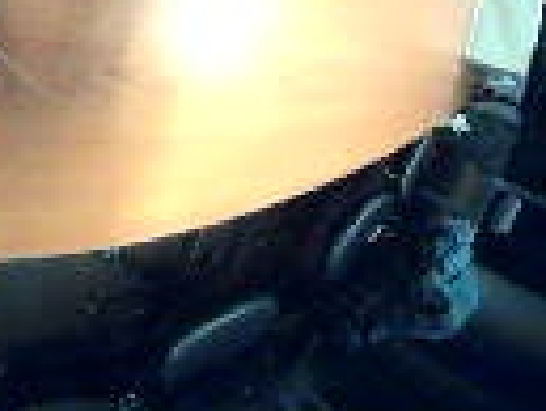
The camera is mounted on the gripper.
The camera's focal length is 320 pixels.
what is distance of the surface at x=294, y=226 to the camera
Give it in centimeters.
About 226.0 cm.
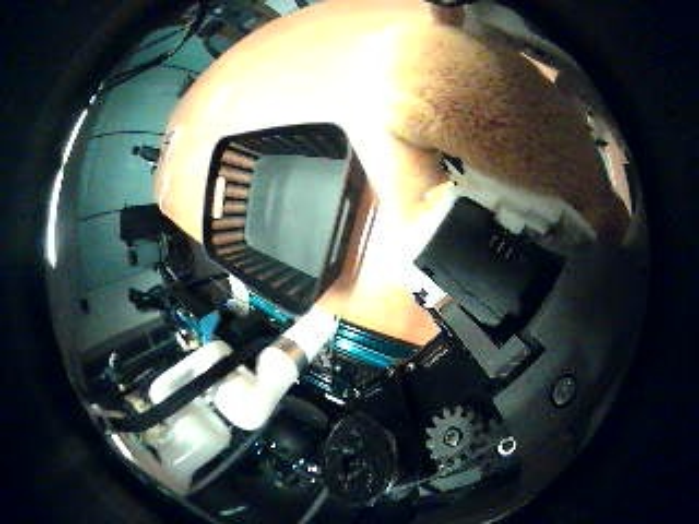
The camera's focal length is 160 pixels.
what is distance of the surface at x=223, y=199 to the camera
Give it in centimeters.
About 36.3 cm.
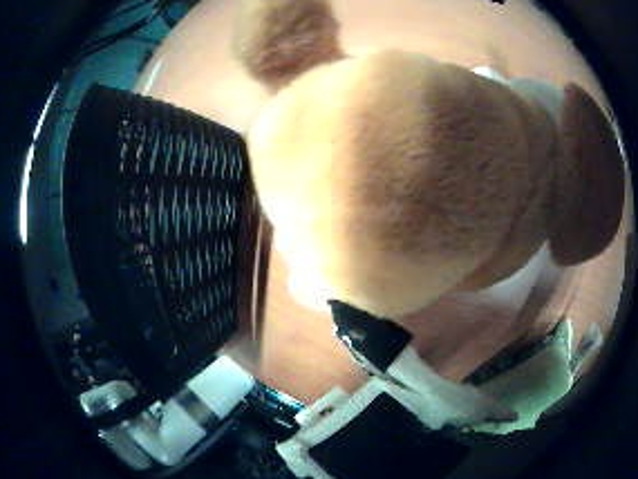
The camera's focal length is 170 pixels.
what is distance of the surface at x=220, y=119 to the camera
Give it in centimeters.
About 14.8 cm.
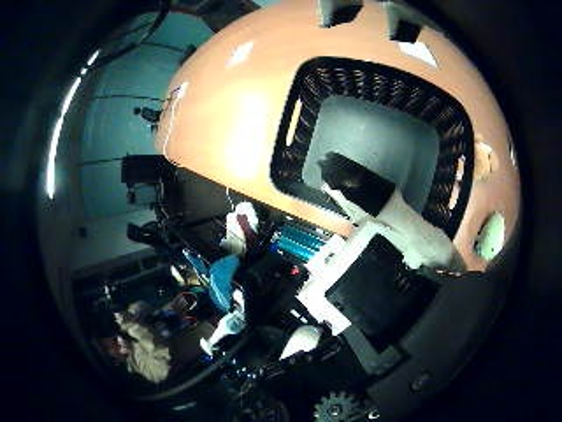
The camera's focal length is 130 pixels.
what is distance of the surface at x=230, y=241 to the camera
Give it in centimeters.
About 122.2 cm.
